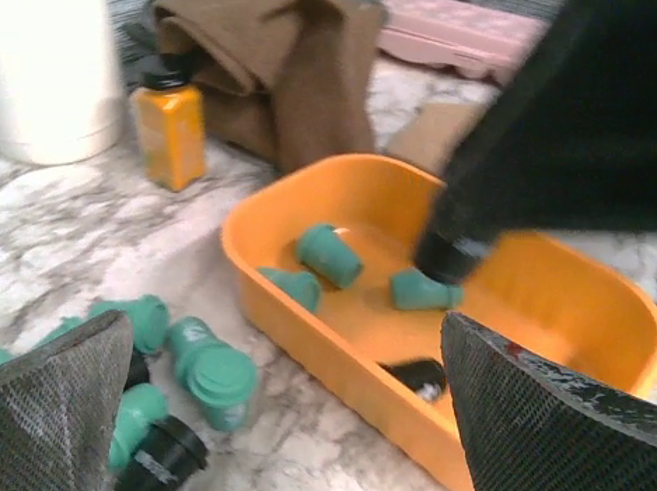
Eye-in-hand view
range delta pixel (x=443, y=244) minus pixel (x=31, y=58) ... -22.7 cm.
